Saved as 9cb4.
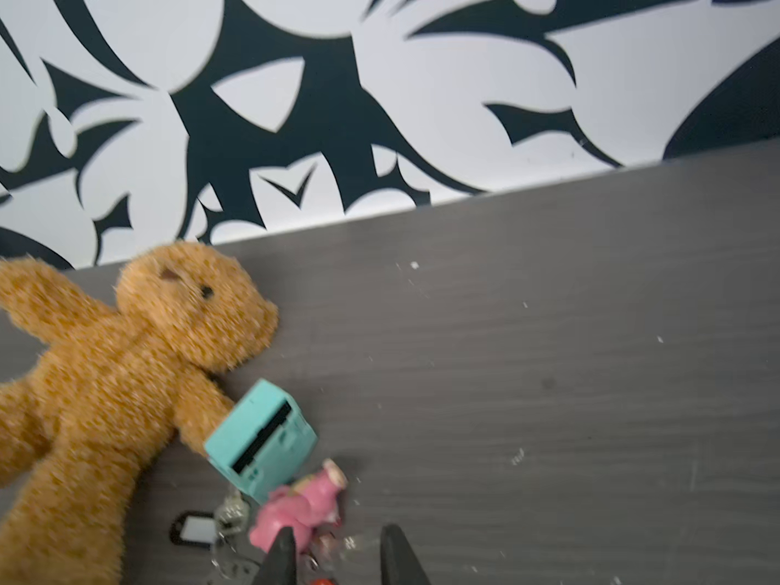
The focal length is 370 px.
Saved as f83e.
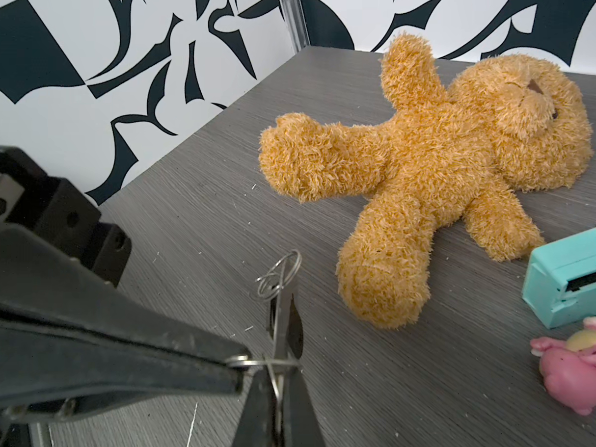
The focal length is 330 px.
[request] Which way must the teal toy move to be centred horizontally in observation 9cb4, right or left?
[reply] right
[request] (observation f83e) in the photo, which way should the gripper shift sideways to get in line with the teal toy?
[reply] right
